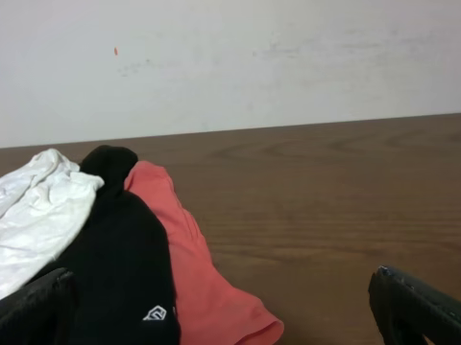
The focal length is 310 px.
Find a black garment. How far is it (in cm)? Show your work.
Position in the image: (116, 257)
Endpoints: (60, 255), (167, 241)
Apparent size = √((167 − 60)² + (255 − 241)²) = 108 px
True size ≈ 11.2 cm
Depth = focal length × true size ÷ apparent size = 310 × 11.2 ÷ 108 = 32.1 cm
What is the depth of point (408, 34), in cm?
53.7
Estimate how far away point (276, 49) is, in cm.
55.0
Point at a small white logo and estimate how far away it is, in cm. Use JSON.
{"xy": [157, 314], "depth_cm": 25.6}
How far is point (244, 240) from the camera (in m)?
0.349
